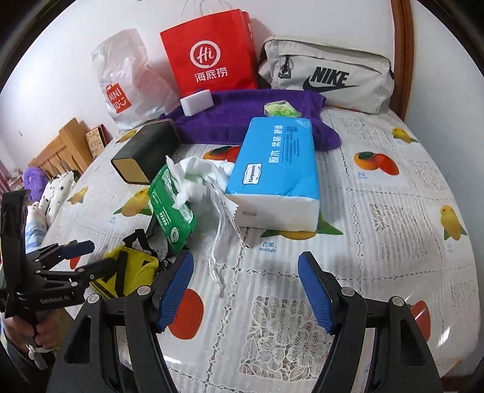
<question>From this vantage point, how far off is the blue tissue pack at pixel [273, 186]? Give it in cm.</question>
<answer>Its depth is about 16.2 cm.</answer>
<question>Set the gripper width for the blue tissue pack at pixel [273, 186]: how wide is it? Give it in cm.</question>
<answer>I'd estimate 8.2 cm.</answer>
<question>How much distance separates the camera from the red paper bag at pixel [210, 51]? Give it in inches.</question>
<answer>That's 14.0 in.</answer>
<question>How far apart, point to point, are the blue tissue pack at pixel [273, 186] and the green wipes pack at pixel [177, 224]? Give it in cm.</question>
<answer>That's roughly 11.1 cm.</answer>
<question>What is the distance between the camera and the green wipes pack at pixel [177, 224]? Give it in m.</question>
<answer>0.196 m, roughly.</answer>
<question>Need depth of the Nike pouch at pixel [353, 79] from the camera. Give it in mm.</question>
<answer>I'd say 310 mm.</answer>
